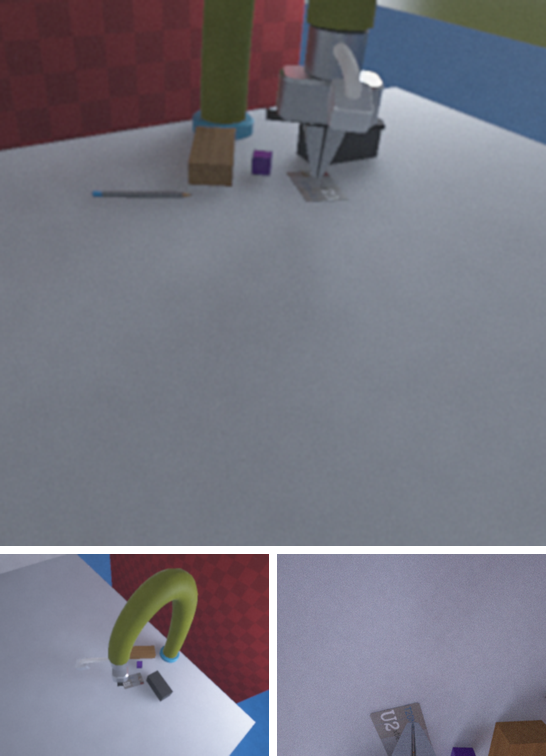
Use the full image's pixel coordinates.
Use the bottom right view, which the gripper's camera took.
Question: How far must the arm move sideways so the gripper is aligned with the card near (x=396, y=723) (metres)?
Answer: 0.017 m to the left

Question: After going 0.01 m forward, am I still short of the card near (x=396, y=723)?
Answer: yes

